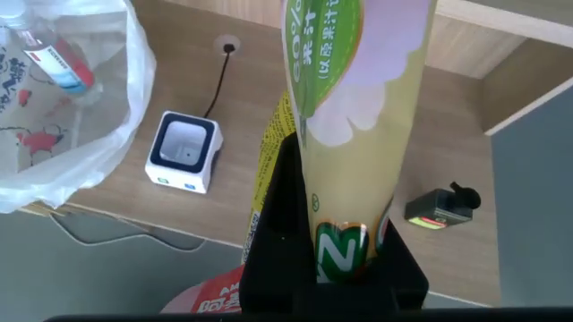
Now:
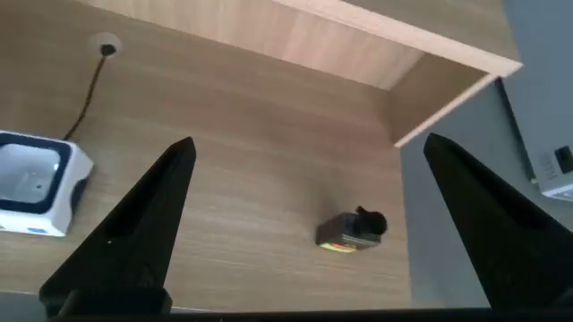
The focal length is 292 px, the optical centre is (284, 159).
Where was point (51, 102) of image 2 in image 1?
[192, 91]
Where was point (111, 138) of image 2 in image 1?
[235, 120]
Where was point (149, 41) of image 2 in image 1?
[261, 40]
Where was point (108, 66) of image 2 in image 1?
[231, 62]
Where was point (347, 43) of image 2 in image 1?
[441, 33]
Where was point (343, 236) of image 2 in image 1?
[436, 210]
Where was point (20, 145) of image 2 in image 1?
[180, 122]
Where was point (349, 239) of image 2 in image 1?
[442, 213]
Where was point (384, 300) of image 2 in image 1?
[471, 278]
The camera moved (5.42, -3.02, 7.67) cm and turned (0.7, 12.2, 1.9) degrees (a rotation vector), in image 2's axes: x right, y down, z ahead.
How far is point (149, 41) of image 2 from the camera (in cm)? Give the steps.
Same point in image 1: (261, 40)
Lens distortion: small
With the camera's turn undone = (261, 40) rotated by (-0.7, -12.2, -1.9) degrees = (193, 41)
Disparity in x = 193 - 149 = 44 px
Pixels from centre = 193 - 284 = -91 px
Depth = (focal length * move right - pixels from centre * move ahead) / disparity = (292 * 5.42 - (-91) * 7.67) / 44 = (1582.64 - (-697.97)) / 44 = 2280.61 / 44 = 51.8 cm
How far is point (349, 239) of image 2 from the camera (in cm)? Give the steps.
Same point in image 1: (442, 213)
Lens distortion: small
With the camera's turn undone = (442, 213) rotated by (-0.7, -12.2, -1.9) degrees = (371, 208)
Disparity in y = 208 - 239 = -31 px
Pixels from centre = 208 - 159 = 49 px
Depth = (focal length * move down - pixels from centre * move ahead) / disparity = (292 * (-3.02) - 49 * 7.67) / (-31) = (-881.84 - 375.83) / (-31) = -1257.67 / (-31) = 40.6 cm
